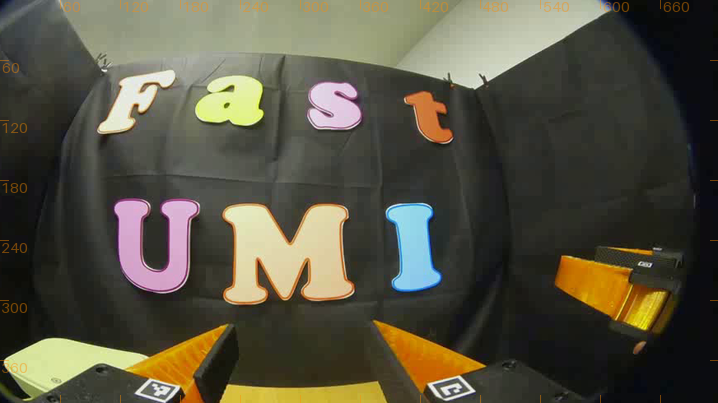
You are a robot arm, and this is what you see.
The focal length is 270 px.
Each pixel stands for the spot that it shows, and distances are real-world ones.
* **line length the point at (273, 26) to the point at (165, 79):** 139 centimeters
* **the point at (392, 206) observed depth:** 76 centimeters
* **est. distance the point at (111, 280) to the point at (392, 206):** 88 centimeters
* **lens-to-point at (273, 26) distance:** 156 centimeters
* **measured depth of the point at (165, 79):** 66 centimeters
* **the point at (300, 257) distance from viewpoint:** 65 centimeters
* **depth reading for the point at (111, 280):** 47 centimeters
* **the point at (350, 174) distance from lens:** 76 centimeters
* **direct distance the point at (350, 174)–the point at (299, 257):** 31 centimeters
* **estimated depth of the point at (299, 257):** 65 centimeters
